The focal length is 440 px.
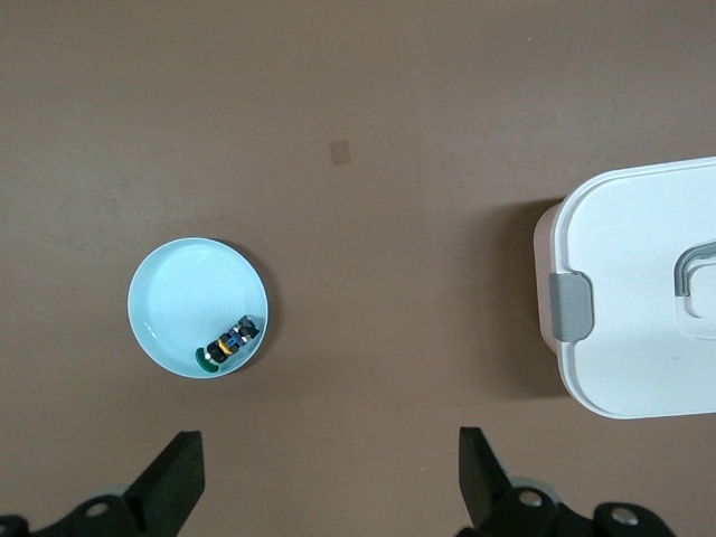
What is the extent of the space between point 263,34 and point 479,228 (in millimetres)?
360

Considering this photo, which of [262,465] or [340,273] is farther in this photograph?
[262,465]

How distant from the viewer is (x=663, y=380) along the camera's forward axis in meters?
0.406

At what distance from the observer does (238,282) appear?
1.860 feet

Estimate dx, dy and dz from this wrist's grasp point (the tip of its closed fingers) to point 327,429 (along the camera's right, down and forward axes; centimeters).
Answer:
(-3.6, 14.9, 42.2)

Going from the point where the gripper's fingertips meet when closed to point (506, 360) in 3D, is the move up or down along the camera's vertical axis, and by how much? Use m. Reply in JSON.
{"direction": "down", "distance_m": 0.051}

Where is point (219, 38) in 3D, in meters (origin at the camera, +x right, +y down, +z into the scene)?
(-0.176, -0.291, 0.534)

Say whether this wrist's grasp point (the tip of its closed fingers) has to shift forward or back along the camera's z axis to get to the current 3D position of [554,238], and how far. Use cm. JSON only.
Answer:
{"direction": "forward", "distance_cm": 24.2}

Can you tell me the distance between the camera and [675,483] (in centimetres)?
56.8

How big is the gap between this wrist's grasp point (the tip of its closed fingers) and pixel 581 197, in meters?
0.342

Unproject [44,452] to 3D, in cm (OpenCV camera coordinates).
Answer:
(-45.4, 25.6, 61.5)

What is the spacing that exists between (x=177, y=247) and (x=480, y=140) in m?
0.408

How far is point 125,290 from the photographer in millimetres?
580

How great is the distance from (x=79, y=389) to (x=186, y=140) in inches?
14.83

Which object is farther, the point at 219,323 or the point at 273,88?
the point at 219,323

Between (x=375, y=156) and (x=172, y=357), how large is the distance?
0.378m

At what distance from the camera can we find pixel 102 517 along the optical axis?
3.93 inches

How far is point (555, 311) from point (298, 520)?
0.458 metres

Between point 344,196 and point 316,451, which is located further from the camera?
point 316,451

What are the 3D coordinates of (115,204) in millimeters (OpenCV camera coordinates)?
(-323, -91, 567)

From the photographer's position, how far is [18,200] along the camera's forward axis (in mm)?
574

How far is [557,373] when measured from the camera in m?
0.559

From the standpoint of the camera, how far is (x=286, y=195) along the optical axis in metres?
0.552

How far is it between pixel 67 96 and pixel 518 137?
57.4 cm

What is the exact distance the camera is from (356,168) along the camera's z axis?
54.4 centimetres
